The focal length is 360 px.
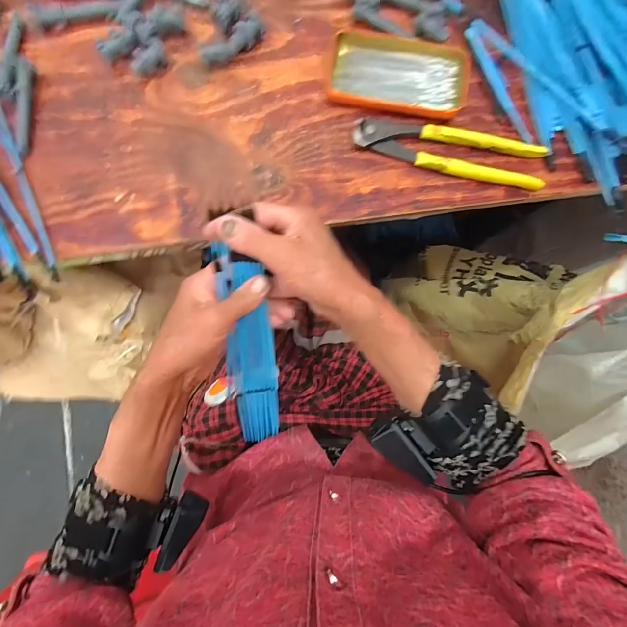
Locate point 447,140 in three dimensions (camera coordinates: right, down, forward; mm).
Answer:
(141, -183, 377)

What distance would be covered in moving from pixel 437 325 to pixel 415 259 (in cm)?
24.7

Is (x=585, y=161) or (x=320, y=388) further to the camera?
(x=320, y=388)

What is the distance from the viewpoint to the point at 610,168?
0.38 metres

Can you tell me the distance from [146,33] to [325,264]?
331 mm

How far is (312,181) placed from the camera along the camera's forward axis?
0.37 meters

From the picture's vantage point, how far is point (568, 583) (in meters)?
0.21

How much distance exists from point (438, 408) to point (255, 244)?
204mm

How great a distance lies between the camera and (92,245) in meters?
0.36

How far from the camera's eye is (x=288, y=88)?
0.39 m

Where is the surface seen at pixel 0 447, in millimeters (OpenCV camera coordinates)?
(-989, 423, 1130)

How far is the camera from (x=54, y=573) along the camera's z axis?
287 millimetres

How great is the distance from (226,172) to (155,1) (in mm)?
208

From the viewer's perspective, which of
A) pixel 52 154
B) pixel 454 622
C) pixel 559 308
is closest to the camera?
pixel 454 622

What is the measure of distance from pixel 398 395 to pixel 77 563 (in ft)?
0.98

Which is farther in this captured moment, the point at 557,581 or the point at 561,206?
the point at 561,206

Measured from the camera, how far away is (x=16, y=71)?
14.72 inches

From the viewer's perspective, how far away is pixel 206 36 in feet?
1.29

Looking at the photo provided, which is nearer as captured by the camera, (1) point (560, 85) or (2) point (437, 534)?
(2) point (437, 534)

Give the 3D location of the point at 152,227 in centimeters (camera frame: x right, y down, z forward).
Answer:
(-16.4, -8.8, 36.4)

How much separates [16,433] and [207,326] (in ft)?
4.16

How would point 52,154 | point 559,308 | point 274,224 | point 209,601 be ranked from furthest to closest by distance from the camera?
point 559,308 > point 52,154 > point 274,224 > point 209,601

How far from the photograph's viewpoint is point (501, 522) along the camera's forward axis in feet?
0.85
